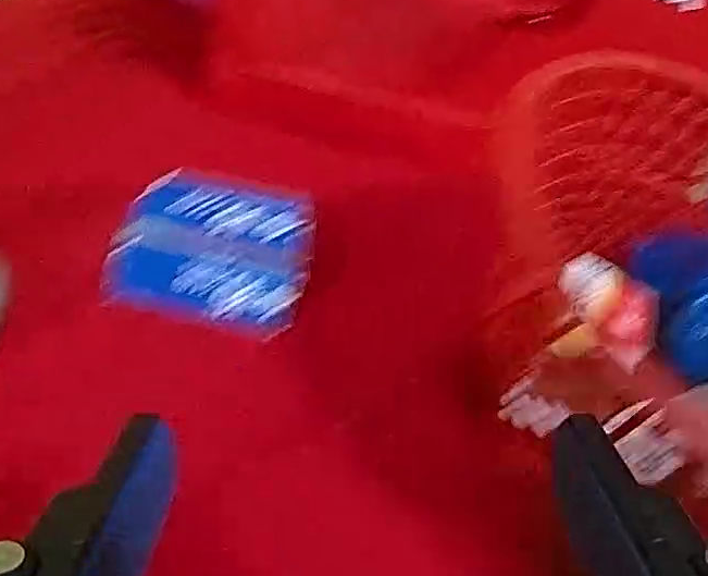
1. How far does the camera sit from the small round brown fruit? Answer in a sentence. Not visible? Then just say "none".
none
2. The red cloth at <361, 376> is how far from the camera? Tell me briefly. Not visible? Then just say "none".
Around 0.34 metres.
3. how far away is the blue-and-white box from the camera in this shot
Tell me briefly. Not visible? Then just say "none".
Close to 0.33 metres.
